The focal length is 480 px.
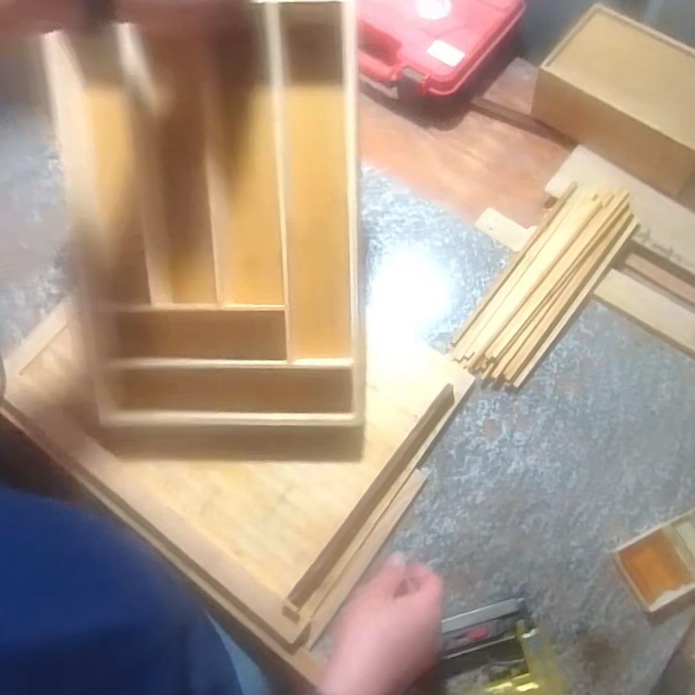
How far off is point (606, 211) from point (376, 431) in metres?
0.442

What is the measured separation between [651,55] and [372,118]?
40.3 centimetres

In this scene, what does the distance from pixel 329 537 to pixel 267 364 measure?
22.0cm

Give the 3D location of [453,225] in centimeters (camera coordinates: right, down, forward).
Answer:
(16.1, -17.3, 72.1)

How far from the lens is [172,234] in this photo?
63.9cm

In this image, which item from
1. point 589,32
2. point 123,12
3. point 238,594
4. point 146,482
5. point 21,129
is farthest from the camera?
point 21,129

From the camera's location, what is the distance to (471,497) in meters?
0.570

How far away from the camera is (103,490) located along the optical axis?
616 millimetres

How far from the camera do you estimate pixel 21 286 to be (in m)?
0.784

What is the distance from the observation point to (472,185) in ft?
2.480

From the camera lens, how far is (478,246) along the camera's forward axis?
0.702 m

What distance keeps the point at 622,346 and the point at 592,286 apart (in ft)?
0.302

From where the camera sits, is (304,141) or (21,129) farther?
(21,129)

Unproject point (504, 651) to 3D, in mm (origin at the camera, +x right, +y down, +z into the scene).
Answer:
(174, 338, 478)

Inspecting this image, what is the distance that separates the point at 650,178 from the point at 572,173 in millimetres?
107

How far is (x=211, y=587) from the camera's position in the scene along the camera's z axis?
558mm

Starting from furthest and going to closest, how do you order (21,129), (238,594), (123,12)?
(21,129), (238,594), (123,12)

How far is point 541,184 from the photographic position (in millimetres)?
729

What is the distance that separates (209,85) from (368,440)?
0.411 meters

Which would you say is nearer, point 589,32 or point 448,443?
point 448,443

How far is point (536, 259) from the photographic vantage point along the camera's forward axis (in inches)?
25.60

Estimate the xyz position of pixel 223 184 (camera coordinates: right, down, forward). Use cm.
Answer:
(-13.6, -18.0, 60.3)

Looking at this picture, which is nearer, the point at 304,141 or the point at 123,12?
the point at 123,12
